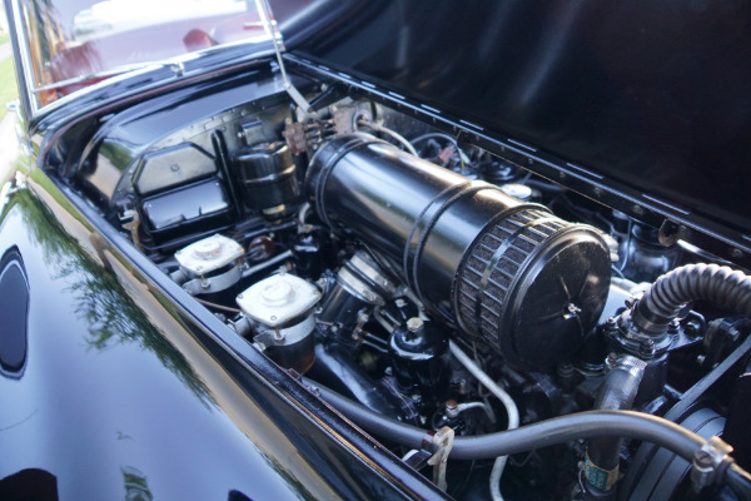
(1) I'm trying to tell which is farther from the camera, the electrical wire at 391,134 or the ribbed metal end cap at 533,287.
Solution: the electrical wire
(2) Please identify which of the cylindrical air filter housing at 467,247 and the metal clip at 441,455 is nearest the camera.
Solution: the metal clip
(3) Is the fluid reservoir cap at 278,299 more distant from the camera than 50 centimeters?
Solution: yes
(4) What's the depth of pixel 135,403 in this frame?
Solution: 70.6 centimeters
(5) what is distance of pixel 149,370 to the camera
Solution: 72.6 centimeters
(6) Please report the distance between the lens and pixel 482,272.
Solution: 82.5 centimeters
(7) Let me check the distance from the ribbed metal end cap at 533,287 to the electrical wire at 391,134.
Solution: 57.6 centimeters
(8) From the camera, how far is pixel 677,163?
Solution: 73.5 centimeters
